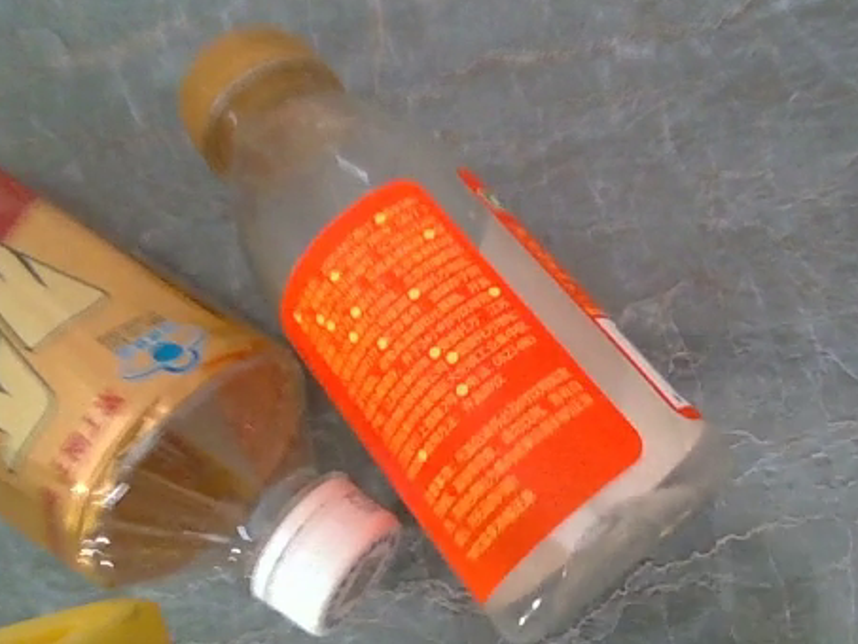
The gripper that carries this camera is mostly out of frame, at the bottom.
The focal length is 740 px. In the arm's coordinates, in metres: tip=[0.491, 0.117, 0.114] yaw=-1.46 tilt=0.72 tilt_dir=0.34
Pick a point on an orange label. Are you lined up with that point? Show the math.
Orange label: pixel (472, 408)
Where the gripper would land if lowered straight down: (563, 605)
Gap right in the image ≈ -0.014 m
Gap up in the image ≈ 0.034 m
Image right, in the arm's axes = (cos(yaw), sin(yaw)) = (cos(-1.46), sin(-1.46)) = (0.111, -0.994)
Image up, in the arm's axes = (-sin(yaw), cos(yaw)) = (0.994, 0.111)
Move = gap right × image right + gap up × image up = -0.014 × (0.111, -0.994) + 0.034 × (0.994, 0.111) = (0.032, 0.018) m
Goal = tip + move = (0.491, 0.117) + (0.032, 0.018) = (0.523, 0.135) m
Length of the move = √(0.032² + 0.018²) = 0.037 m
Lined up (within 0.02 m)? 0.037 ≥ 0.02, so no
